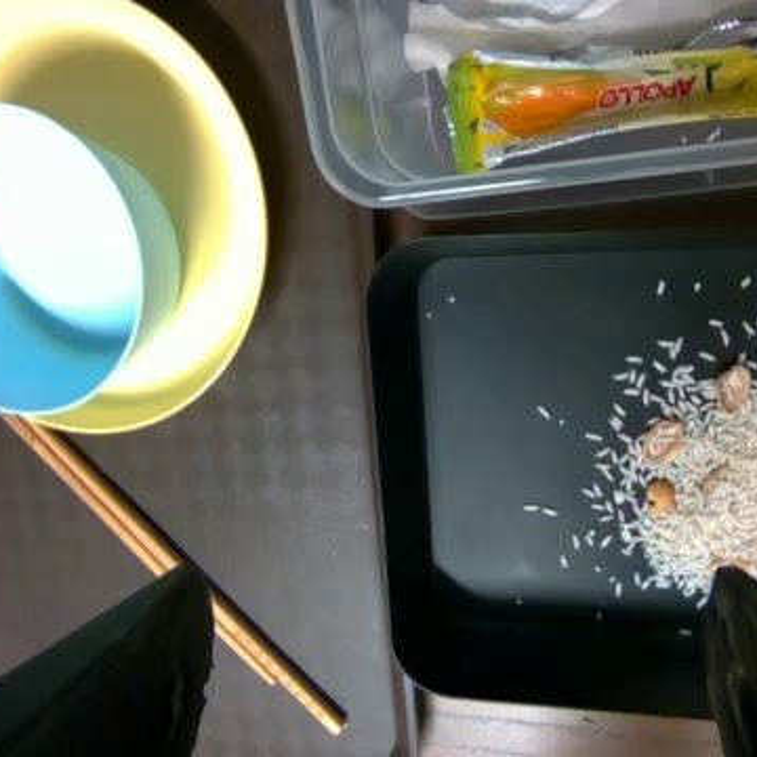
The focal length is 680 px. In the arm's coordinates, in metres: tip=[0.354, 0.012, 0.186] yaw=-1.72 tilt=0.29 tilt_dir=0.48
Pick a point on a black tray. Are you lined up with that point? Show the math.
Black tray: at (509, 316)
Going straight down, the gripper lands at: (534, 371)
Gap right in the image ≈ -0.010 m
Gap up in the image ≈ 0.023 m
Image right, in the arm's axes = (cos(yaw), sin(yaw)) = (cos(-1.72), sin(-1.72)) = (-0.149, -0.989)
Image up, in the arm's axes = (-sin(yaw), cos(yaw)) = (0.989, -0.149)
Move = gap right · image right + gap up · image up = -0.010 · (-0.149, -0.989) + 0.023 · (0.989, -0.149) = (0.024, 0.006) m
New position = tip + move = (0.354, 0.012) + (0.024, 0.006) = (0.378, 0.018) m
Length of the move = √(0.024² + 0.006²) = 0.025 m
Lined up (within 0.02 m)? 0.025 ≥ 0.02, so no
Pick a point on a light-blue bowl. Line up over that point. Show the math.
Light-blue bowl: at (28, 255)
Going straight down, the gripper lands at: (534, 371)
Gap right in the image ≈ -0.230 m
Gap up in the image ≈ 0.046 m
Image right, in the arm's axes = (cos(yaw), sin(yaw)) = (cos(-1.72), sin(-1.72)) = (-0.149, -0.989)
Image up, in the arm's axes = (-sin(yaw), cos(yaw)) = (0.989, -0.149)
Move = gap right · image right + gap up · image up = -0.230 · (-0.149, -0.989) + 0.046 · (0.989, -0.149) = (0.080, 0.221) m
New position = tip + move = (0.354, 0.012) + (0.080, 0.221) = (0.434, 0.233) m
Length of the move = √(0.080² + 0.221²) = 0.235 m
Lined up already (within 0.02 m)? 0.235 ≥ 0.02, so no
